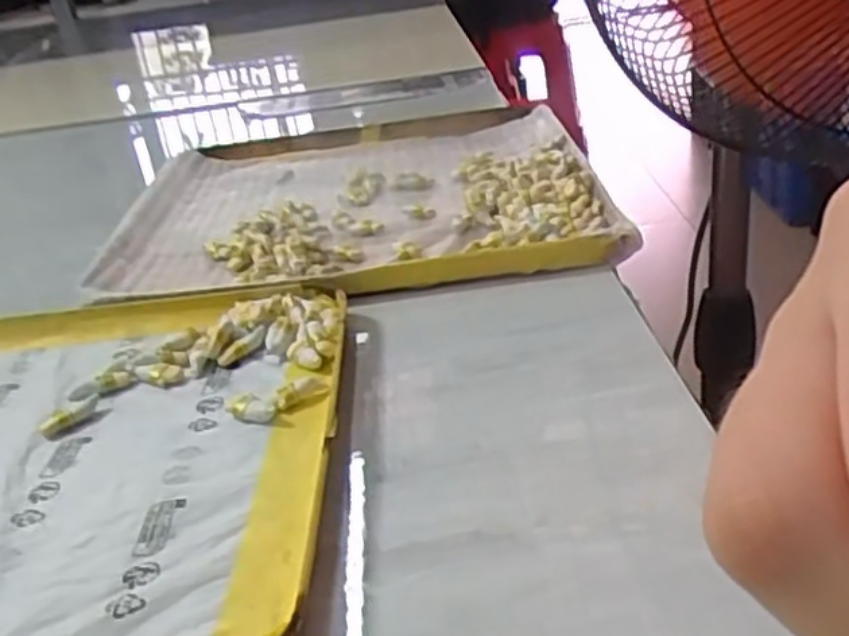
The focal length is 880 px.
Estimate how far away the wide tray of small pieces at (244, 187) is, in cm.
47.6
